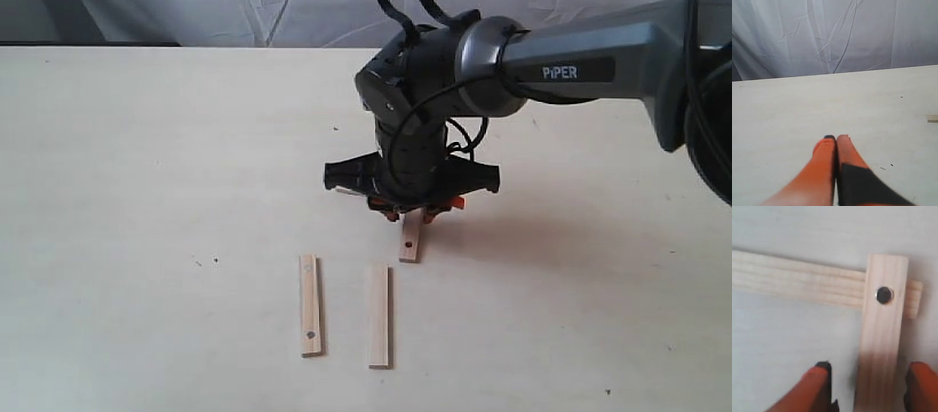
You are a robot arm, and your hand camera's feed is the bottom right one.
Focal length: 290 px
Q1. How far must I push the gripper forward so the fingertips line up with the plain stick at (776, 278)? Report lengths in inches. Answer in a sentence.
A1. Only counting the approach direction, the plain stick at (776, 278) is forward of the fingertip plane by 0.6 inches.

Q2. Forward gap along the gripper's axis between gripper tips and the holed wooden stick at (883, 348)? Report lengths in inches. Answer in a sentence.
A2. Looking down the gripper's axis, the fingertips are behind the holed wooden stick at (883, 348) by 0.3 inches.

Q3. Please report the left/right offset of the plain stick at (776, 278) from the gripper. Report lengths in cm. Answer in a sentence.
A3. Measured sideways from the fingers, the position of the plain stick at (776, 278) is 4.0 centimetres to the left.

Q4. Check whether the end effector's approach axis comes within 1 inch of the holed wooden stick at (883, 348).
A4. Yes.

